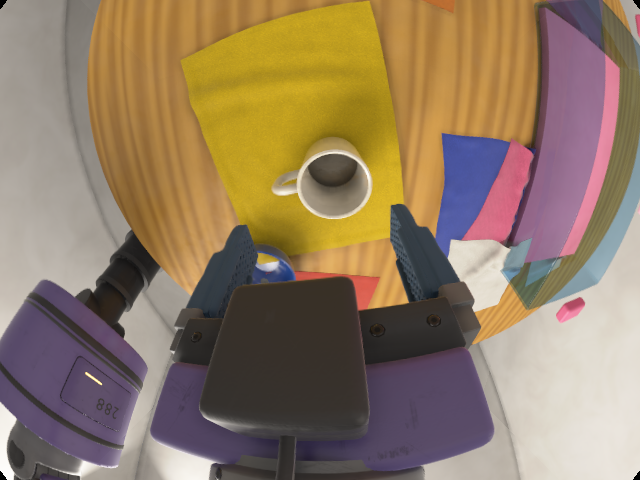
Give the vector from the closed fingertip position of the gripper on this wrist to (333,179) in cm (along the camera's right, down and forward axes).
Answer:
(1.9, -7.9, 16.5)

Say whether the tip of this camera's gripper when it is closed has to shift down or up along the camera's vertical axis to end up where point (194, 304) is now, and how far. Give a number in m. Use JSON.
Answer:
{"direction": "down", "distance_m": 0.036}

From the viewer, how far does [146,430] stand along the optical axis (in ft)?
3.834

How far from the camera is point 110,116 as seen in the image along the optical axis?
0.822 feet

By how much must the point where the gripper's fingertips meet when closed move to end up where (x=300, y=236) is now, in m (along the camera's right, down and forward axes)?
(-0.032, 0.000, 0.229)

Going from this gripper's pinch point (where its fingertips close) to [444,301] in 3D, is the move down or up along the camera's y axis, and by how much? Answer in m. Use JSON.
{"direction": "down", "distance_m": 0.026}

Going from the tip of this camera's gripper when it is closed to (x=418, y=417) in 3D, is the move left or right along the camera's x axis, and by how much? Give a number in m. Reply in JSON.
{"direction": "right", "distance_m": 0.023}

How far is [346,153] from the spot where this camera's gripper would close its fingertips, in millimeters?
106

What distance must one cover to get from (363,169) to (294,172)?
0.304ft

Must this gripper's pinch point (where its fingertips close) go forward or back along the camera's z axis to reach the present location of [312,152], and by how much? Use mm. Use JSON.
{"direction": "forward", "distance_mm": 87}

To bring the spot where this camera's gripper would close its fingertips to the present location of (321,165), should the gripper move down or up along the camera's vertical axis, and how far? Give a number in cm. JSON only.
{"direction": "up", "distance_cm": 9.5}

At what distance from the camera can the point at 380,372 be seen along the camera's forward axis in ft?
0.175

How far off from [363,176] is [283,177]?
3.98 inches

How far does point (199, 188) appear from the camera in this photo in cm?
33.9

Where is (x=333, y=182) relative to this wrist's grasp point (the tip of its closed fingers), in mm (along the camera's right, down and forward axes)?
(19, -75, 167)

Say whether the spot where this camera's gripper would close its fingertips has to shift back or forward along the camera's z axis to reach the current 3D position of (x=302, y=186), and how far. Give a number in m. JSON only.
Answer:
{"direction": "forward", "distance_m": 0.102}

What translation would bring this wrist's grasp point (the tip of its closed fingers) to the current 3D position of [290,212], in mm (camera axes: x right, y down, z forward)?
(-45, -37, 203)

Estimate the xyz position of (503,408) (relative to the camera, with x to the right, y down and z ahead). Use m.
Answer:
(1.578, 1.449, 1.234)

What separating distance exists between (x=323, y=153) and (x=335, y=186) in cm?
10.7

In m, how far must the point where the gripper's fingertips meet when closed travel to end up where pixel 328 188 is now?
0.180
